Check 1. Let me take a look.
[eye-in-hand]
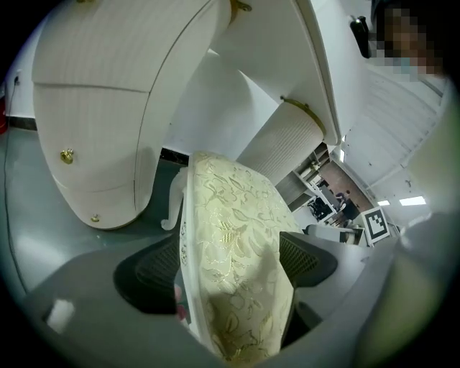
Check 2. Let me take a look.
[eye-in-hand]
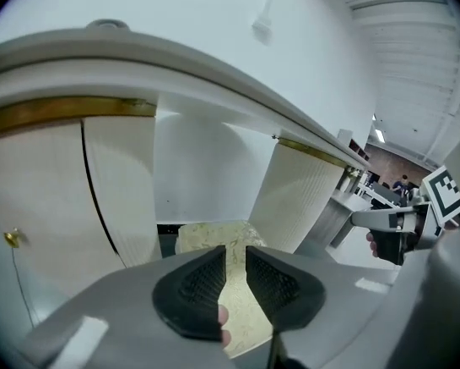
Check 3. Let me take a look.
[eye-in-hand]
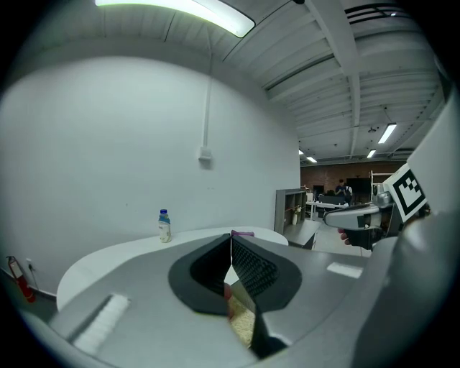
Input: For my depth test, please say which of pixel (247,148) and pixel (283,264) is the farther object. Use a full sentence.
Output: Out of pixel (247,148) and pixel (283,264), the one further from the camera is pixel (247,148).
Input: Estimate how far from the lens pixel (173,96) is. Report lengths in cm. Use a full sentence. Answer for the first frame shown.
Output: Pixel (173,96) appears at a camera distance of 19.6 centimetres.
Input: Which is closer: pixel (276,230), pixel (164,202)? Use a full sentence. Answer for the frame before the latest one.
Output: Of pixel (276,230) and pixel (164,202), the lower depth value goes to pixel (276,230).
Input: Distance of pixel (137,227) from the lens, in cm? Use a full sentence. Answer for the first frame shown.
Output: Seen from the camera, pixel (137,227) lies at a depth of 34.7 centimetres.
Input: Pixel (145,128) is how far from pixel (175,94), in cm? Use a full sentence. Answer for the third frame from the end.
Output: Pixel (175,94) and pixel (145,128) sit about 10.7 centimetres from each other.
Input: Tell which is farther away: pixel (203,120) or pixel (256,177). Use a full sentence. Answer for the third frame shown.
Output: Of pixel (203,120) and pixel (256,177), the one farther from the camera is pixel (256,177).
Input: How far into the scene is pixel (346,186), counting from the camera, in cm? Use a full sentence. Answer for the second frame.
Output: Pixel (346,186) lies at roughly 123.0 centimetres from the camera.
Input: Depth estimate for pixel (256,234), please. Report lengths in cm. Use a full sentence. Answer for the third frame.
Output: Measured from the camera, pixel (256,234) is 73.9 centimetres away.
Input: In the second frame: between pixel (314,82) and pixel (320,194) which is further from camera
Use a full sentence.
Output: Checking pixel (314,82) against pixel (320,194), the farther from the camera turns out to be pixel (314,82).
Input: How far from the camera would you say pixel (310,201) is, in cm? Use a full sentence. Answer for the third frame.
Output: Along the camera's viewing axis, pixel (310,201) is 320.6 centimetres out.
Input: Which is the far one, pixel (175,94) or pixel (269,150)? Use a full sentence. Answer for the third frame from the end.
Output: Looking at pixel (175,94) and pixel (269,150), the one further back is pixel (269,150).
